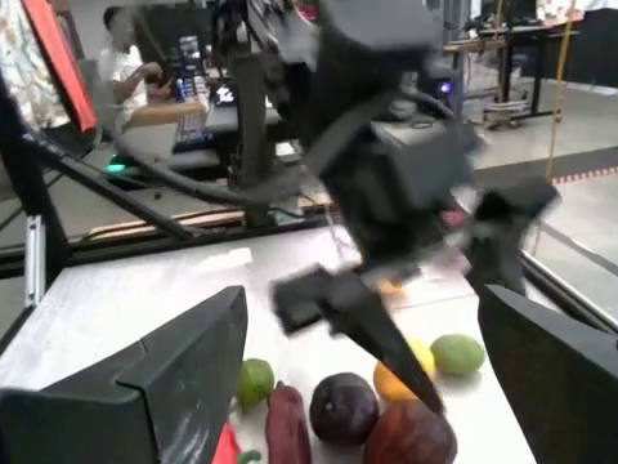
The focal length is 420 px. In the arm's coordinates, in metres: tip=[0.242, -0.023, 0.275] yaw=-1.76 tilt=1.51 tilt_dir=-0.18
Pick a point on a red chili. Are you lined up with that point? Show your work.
Red chili: at (286, 424)
Going straight down, the gripper lands: below the image
Offset right in the image ≈ -0.065 m
Offset up in the image ≈ 0.179 m
Image right, in the arm's axes = (cos(yaw), sin(yaw)) = (cos(-1.76), sin(-1.76)) = (-0.188, -0.982)
Image up, in the arm's axes = (-sin(yaw), cos(yaw)) = (0.982, -0.188)
Move = offset right × image right + offset up × image up = -0.065 × (-0.188, -0.982) + 0.179 × (0.982, -0.188) = (0.188, 0.030) m
Target = tip + move = (0.242, -0.023) + (0.188, 0.030) = (0.430, 0.007) m
Distance to move = √(0.188² + 0.030²) = 0.190 m
Lined up (within 0.02 m)? 0.190 ≥ 0.02, so no
